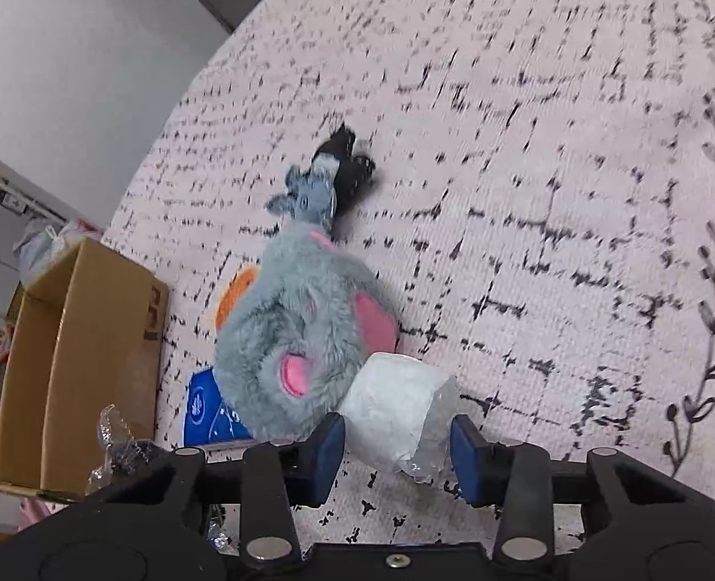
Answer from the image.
### Of the two, pixel (x=84, y=426) and the white wrapped roll seen at (x=400, y=409), which one is farther back? Format: JSON
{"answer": "pixel (x=84, y=426)"}

### Of the two, pixel (x=330, y=27) and pixel (x=546, y=193), which one is farther back? Format: JSON
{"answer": "pixel (x=330, y=27)"}

### Of the two, the grey plush toy seen at (x=304, y=337) and pixel (x=350, y=190), which one is farther back? Format: JSON
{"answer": "pixel (x=350, y=190)"}

### Of the two, pixel (x=374, y=201) and pixel (x=445, y=492), which one is farther back? Format: JSON
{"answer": "pixel (x=374, y=201)"}

### How distant is the grey plush toy seen at (x=304, y=337) from pixel (x=330, y=27), in cm? Format: JSON
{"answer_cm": 39.3}

### what is distance between pixel (x=350, y=190) and pixel (x=473, y=394)
I need it in cm. Format: JSON
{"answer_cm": 14.5}

### Estimate depth: pixel (x=473, y=394). I need it in cm. Format: JSON
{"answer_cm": 18.3}

